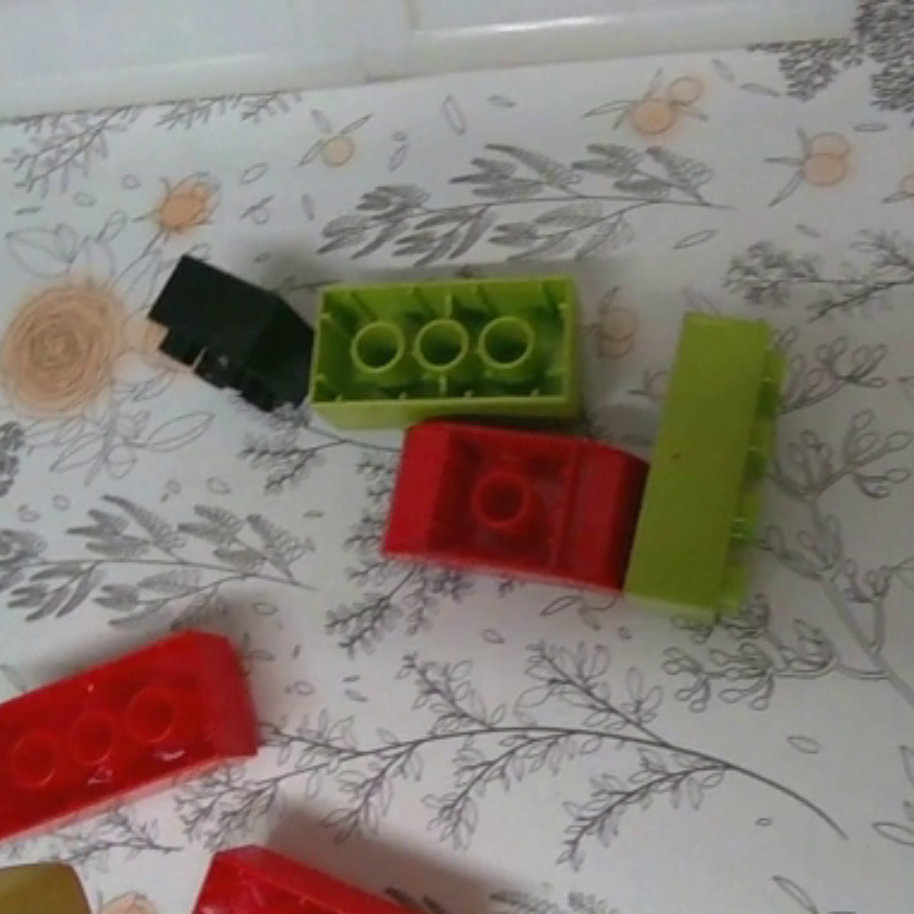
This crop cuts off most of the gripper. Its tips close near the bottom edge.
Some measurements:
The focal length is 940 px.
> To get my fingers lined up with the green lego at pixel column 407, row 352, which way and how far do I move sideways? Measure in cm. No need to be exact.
Left 3 cm.
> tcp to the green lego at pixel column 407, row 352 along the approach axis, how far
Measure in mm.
157 mm.
